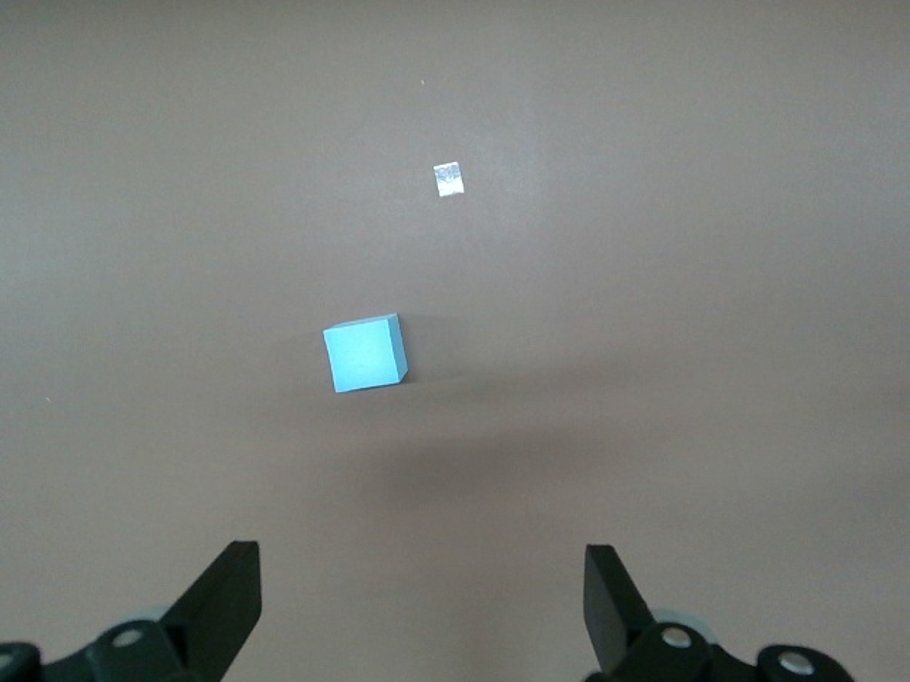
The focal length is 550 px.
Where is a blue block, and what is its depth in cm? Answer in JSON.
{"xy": [364, 348], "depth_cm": 49.9}
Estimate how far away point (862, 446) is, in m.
0.571
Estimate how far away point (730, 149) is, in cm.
52.7
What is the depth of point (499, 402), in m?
0.571
